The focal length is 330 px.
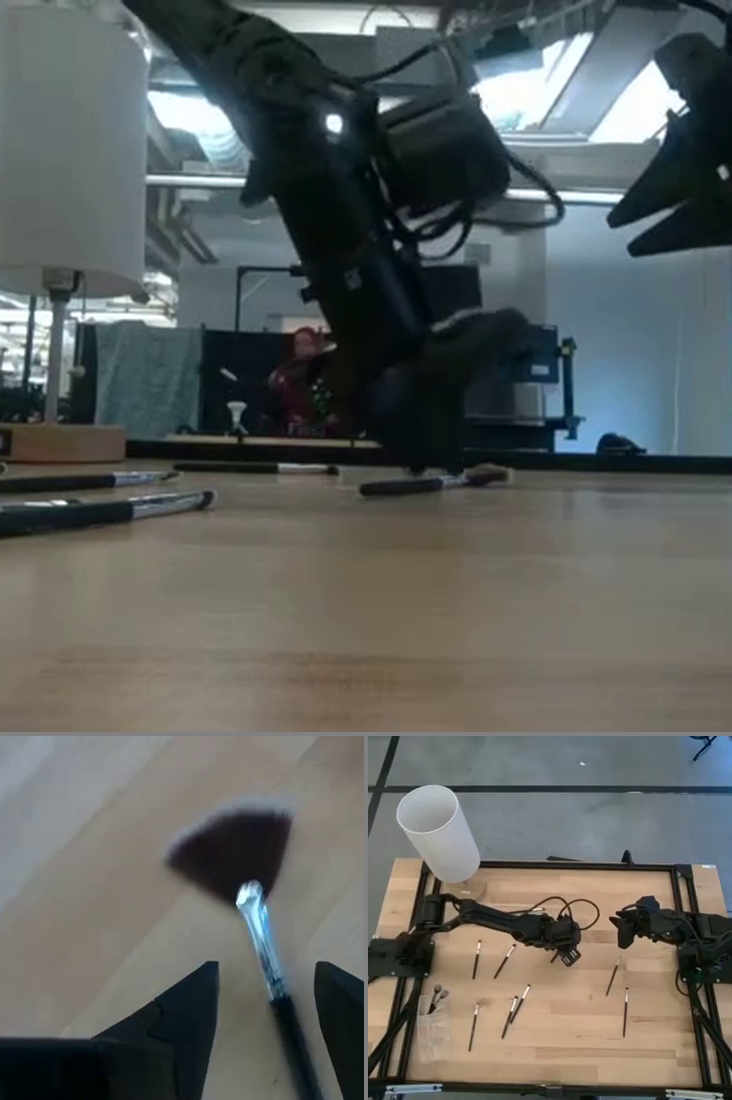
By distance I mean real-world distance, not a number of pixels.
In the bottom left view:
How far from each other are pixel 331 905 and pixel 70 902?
0.091 meters

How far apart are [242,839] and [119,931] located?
2.11 inches

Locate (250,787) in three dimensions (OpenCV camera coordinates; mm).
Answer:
(26, -49, 120)

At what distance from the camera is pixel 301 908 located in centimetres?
10.9

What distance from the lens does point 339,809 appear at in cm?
11.4

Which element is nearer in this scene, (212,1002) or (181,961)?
(212,1002)

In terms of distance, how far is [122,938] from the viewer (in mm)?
116

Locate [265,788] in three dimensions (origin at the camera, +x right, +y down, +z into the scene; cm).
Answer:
(3.1, -4.8, 11.9)

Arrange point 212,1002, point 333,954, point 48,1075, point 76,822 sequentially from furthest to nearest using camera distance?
point 76,822
point 333,954
point 212,1002
point 48,1075

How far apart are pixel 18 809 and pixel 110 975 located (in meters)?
0.071

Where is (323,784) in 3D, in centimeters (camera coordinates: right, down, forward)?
(5.3, -5.0, 11.6)

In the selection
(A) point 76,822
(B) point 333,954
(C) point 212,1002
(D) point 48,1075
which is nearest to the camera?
(D) point 48,1075

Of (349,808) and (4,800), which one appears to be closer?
(349,808)

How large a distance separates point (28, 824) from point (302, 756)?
105 millimetres

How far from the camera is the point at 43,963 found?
0.119m

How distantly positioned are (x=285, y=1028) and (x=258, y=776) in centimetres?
9.1

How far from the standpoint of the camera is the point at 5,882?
127 millimetres

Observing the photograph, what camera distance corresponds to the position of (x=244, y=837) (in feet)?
0.382

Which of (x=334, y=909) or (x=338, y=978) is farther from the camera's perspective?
(x=334, y=909)

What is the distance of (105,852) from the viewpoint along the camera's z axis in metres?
0.124

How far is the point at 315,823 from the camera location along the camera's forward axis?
114 millimetres

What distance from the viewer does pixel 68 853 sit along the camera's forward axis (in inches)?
4.94
